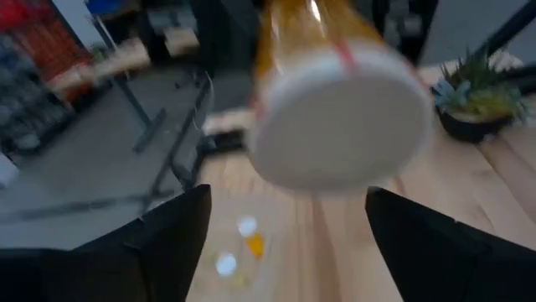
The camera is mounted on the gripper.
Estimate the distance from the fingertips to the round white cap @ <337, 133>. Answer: 0.052 m
